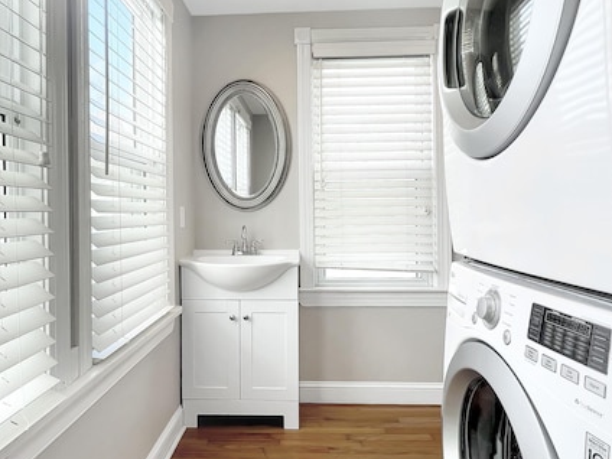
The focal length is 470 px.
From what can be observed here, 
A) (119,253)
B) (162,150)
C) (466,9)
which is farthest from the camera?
(162,150)

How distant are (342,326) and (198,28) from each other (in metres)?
1.98

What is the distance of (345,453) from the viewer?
224 cm

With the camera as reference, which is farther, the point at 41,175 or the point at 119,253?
the point at 119,253

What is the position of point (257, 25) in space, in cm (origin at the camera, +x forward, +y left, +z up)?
(276, 29, 122)

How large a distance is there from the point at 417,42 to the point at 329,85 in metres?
0.56

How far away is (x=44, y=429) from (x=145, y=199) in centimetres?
102

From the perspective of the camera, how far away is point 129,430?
1690mm

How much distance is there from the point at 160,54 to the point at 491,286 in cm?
187

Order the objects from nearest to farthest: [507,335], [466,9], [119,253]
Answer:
[507,335]
[466,9]
[119,253]

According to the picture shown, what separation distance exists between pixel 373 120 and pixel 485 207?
6.53 feet

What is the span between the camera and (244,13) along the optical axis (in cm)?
274

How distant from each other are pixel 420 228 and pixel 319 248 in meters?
0.61

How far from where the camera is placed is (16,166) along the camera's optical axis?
1072 mm

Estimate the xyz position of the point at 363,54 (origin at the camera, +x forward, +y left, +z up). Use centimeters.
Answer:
(279, -33, 103)

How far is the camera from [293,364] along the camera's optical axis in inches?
97.6

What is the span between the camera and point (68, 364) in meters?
1.21

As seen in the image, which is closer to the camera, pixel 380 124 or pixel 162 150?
pixel 162 150

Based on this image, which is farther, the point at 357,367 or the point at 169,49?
the point at 357,367

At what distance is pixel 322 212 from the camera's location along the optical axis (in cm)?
283

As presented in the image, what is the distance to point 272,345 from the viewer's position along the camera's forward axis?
247 centimetres

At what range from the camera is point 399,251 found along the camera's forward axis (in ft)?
9.31

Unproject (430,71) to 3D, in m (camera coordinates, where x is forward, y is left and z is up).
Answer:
(2.81, -0.72, 0.93)
